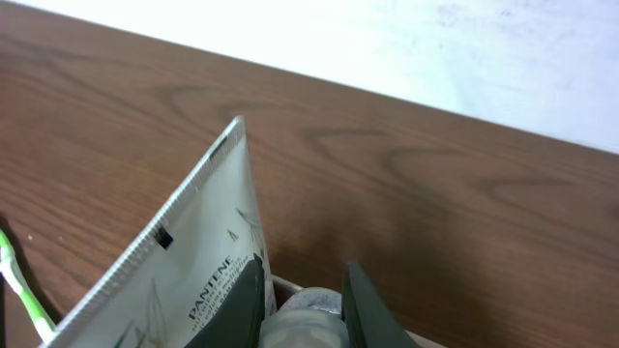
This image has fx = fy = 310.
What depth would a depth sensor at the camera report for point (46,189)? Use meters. 0.312 m.
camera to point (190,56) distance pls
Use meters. 0.444 m.
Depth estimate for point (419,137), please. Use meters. 0.372 m.
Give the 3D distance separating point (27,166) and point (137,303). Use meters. 0.362 m.
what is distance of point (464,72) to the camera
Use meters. 0.350 m.
